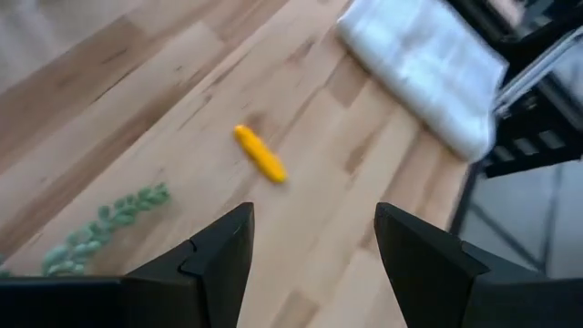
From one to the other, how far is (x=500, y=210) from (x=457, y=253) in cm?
207.8

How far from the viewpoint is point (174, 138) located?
25.4 centimetres

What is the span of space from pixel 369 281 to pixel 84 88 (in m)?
0.308

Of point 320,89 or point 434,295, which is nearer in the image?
point 434,295

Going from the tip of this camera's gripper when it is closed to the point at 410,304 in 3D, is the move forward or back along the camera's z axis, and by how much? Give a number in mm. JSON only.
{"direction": "back", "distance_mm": 28}

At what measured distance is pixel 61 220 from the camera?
8.34 inches

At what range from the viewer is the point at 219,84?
0.929 ft

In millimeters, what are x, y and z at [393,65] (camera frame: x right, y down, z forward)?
(121, -122, 354)

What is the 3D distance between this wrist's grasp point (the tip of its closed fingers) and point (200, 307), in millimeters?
60

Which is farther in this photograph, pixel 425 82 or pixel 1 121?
pixel 425 82

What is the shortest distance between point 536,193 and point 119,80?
245.3 cm

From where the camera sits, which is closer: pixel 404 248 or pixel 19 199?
pixel 404 248

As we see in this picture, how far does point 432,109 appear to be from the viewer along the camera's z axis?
0.365 m

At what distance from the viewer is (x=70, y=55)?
9.47 inches

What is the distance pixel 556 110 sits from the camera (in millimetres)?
513

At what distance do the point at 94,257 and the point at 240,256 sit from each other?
18.2 cm

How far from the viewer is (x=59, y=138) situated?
8.87 inches

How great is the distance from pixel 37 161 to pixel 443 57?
0.460 meters

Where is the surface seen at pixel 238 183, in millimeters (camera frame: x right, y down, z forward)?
(-50, 15, 265)

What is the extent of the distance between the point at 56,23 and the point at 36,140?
0.101m

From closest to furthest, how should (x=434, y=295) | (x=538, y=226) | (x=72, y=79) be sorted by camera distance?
(x=434, y=295) < (x=72, y=79) < (x=538, y=226)

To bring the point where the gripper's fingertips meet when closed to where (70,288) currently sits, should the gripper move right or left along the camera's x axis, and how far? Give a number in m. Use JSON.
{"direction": "left", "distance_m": 0.035}

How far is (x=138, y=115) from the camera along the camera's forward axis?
24.7cm

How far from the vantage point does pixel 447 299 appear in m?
0.066

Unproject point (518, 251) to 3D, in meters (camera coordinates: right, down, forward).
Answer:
(1.329, 0.505, 1.722)

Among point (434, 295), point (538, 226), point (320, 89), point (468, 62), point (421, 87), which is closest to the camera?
point (434, 295)

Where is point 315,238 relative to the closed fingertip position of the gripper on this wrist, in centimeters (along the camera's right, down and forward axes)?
(1.1, 5.0, 17.2)
